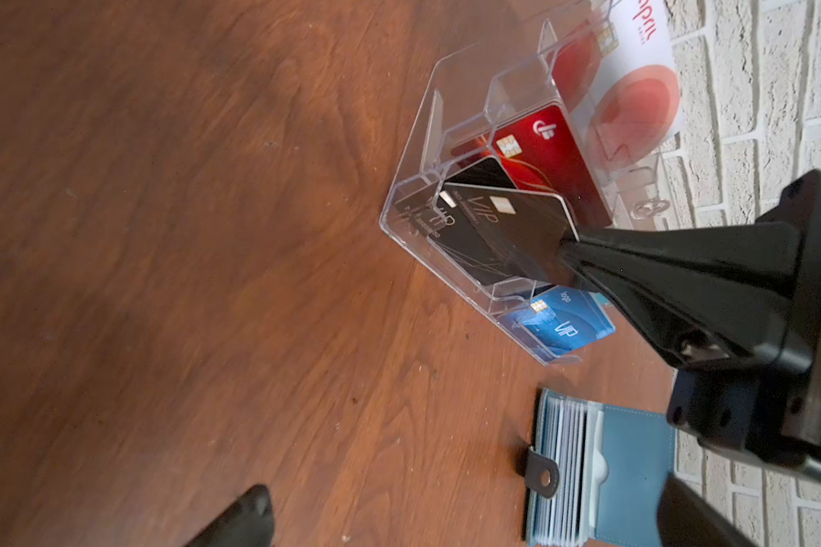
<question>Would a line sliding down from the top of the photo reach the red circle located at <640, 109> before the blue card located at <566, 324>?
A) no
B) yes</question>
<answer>B) yes</answer>
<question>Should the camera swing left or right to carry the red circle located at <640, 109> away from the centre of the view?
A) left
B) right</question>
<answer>A) left</answer>
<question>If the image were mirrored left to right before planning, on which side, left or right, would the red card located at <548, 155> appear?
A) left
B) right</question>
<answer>A) left</answer>
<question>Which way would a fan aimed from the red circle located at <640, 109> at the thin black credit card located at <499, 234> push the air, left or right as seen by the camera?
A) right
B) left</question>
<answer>B) left</answer>
